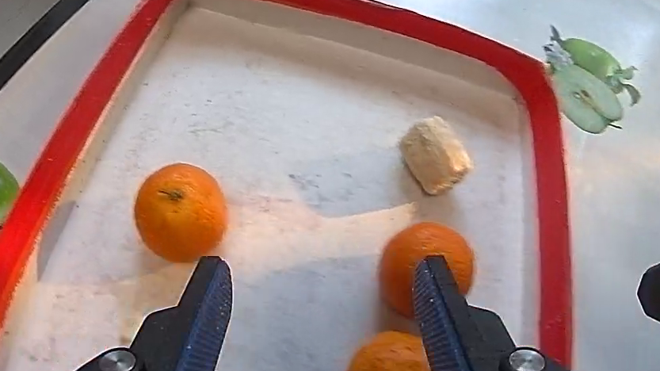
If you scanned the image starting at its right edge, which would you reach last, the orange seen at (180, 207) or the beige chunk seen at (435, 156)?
The orange.
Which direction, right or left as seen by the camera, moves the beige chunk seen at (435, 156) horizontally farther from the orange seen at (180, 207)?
Right.
